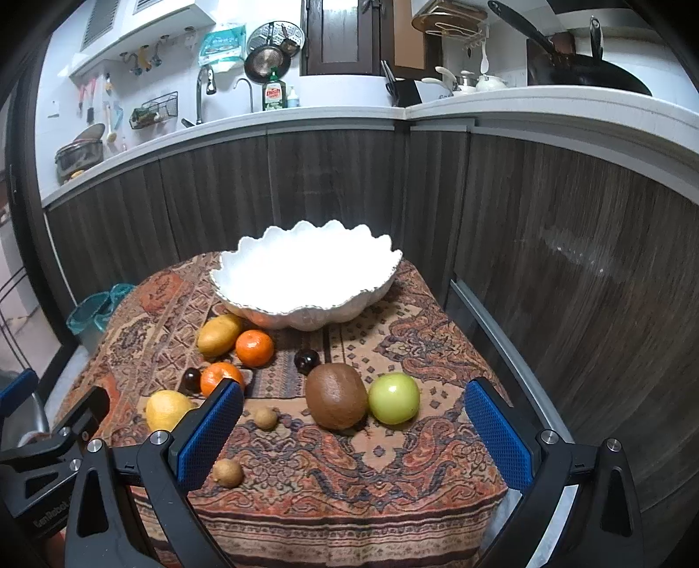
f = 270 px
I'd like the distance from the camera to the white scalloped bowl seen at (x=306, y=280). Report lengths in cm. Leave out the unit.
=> 44.5
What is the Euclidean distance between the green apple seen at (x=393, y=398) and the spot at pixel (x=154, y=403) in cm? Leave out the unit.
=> 22.1
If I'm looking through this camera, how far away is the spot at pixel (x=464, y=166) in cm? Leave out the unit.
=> 45.1
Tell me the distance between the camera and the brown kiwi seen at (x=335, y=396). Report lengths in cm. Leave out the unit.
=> 21.5
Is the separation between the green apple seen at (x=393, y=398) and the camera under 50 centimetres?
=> Yes.
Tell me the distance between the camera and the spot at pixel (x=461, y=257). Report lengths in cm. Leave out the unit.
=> 53.5
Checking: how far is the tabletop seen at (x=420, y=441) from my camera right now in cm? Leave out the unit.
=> 21.6
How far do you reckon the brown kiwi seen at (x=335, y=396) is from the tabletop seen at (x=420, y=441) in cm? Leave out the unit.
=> 9.0
